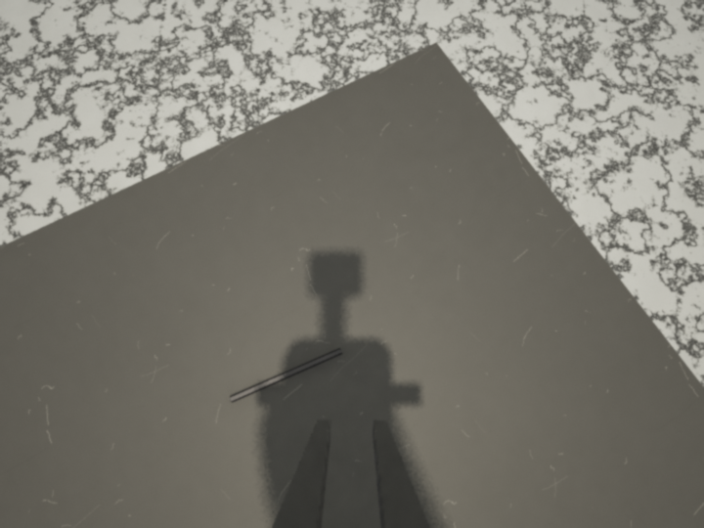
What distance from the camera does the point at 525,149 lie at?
1008 mm

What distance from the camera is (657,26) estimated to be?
1130 mm

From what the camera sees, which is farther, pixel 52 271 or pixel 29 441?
pixel 52 271

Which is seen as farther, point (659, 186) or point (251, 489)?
point (659, 186)

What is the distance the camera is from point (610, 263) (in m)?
0.929

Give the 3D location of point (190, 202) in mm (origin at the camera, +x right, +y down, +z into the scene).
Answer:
(-103, -39, 242)

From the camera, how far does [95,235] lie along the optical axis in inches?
9.25

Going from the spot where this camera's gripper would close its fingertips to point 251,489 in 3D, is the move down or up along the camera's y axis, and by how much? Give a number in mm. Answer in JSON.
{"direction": "down", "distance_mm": 62}

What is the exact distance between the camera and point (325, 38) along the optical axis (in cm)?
108.7

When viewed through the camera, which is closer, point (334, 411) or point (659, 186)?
point (334, 411)

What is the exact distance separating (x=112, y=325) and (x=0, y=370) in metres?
0.063

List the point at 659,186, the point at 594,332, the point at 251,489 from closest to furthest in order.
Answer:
the point at 251,489 → the point at 594,332 → the point at 659,186

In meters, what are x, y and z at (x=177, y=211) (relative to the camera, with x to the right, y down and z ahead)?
(-0.111, -0.033, 0.240)

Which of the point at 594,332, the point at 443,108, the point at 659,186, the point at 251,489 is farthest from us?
the point at 659,186

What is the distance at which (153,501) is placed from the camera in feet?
0.648

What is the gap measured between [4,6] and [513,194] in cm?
155.0

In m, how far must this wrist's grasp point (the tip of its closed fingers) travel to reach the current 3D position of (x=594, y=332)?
0.174

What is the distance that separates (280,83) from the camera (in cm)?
104.3

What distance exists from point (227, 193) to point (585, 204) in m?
0.997

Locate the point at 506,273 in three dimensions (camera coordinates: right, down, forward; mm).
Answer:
(96, 6, 235)

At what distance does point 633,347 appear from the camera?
0.738 ft

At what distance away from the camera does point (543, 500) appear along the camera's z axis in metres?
0.202

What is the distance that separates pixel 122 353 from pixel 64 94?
1142 millimetres

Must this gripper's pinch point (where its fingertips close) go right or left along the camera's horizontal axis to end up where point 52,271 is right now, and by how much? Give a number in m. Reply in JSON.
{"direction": "left", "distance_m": 0.180}

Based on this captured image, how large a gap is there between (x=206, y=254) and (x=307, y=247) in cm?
6.2

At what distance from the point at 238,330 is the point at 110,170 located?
3.146 ft

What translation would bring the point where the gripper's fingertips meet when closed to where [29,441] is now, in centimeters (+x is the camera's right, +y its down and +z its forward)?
(-17.3, 3.9, 7.2)
